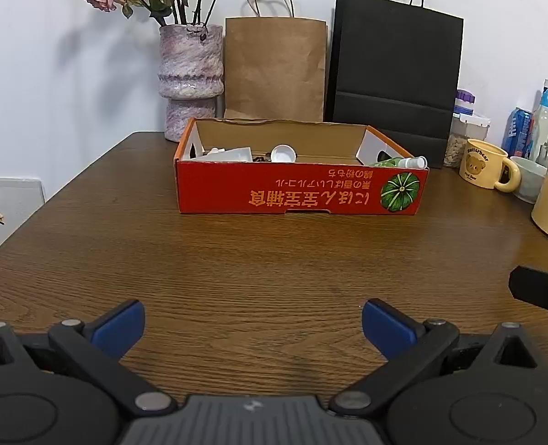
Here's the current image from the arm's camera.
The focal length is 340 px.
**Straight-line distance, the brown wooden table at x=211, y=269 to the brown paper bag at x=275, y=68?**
0.472 metres.

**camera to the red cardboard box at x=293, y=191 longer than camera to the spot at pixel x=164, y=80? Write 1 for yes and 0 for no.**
0

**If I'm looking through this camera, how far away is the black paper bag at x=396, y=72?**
0.586 metres.

